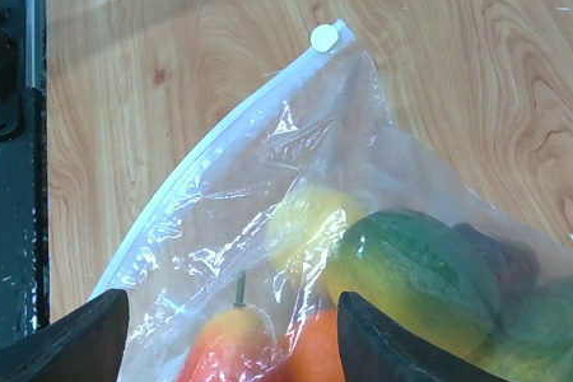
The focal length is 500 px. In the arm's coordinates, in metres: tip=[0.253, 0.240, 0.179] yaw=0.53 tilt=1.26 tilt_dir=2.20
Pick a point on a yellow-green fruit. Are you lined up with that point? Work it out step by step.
Yellow-green fruit: at (399, 257)
Where the gripper would land if lowered vertically: (319, 371)
Error right in the image ≈ 0.051 m
Error up in the image ≈ 0.030 m
Image right, in the arm's axes = (cos(yaw), sin(yaw)) = (cos(0.53), sin(0.53)) = (0.863, 0.506)
Image up, in the arm's axes = (-sin(yaw), cos(yaw)) = (-0.506, 0.863)
Move = error right × image right + error up × image up = 0.051 × (0.863, 0.506) + 0.030 × (-0.506, 0.863) = (0.029, 0.052) m
Target = tip + move = (0.253, 0.240) + (0.029, 0.052) = (0.282, 0.292) m
Length of the move = √(0.029² + 0.052²) = 0.060 m
Lined up (within 0.02 m)? 0.060 ≥ 0.02, so no
